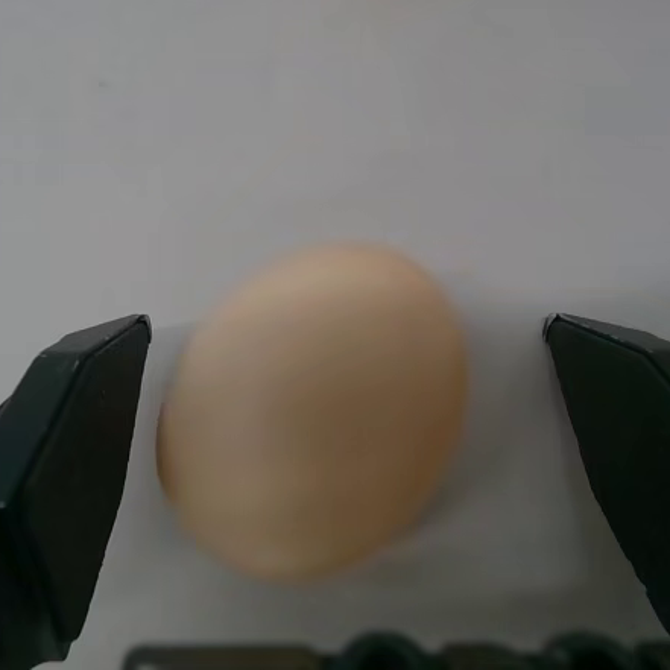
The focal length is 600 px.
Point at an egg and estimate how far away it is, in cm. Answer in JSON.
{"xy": [315, 404], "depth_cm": 7.8}
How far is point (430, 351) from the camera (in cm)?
8.1
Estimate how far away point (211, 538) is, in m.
0.079
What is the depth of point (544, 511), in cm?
9.0
